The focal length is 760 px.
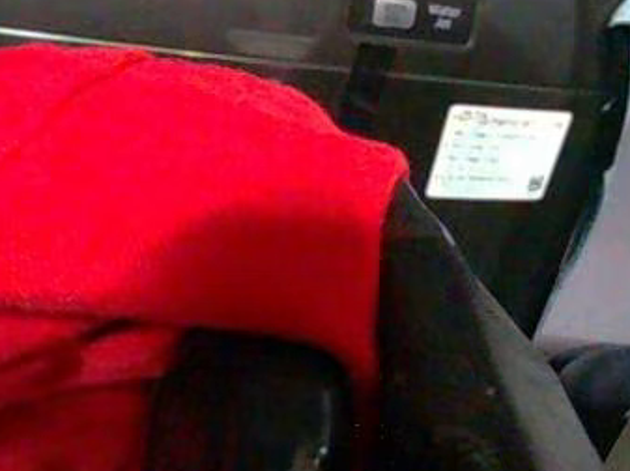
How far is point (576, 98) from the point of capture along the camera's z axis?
0.354 m

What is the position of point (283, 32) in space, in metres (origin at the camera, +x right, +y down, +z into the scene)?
(-0.013, -0.084, 0.308)

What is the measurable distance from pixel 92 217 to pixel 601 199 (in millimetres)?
359

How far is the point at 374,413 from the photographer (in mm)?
65

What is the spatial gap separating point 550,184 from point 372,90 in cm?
10.5

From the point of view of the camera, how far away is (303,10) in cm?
30.6

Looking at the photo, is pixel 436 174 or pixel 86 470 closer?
pixel 86 470

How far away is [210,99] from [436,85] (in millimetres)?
278

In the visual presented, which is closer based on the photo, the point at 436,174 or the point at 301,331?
the point at 301,331

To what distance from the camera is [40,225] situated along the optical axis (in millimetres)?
63

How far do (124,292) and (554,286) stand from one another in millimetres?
369

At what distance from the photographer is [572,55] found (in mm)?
345

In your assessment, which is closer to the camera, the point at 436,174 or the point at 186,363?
the point at 186,363

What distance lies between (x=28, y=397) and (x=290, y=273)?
0.027m

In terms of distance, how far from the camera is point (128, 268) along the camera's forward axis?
63 millimetres

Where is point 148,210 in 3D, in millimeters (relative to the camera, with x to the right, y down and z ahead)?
(-14, -2, 64)

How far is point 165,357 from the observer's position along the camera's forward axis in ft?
0.220

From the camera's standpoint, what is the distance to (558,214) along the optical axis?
383 mm

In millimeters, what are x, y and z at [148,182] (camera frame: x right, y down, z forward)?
(-15, -5, 65)

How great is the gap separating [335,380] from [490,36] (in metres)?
0.294

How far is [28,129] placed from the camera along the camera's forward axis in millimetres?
68
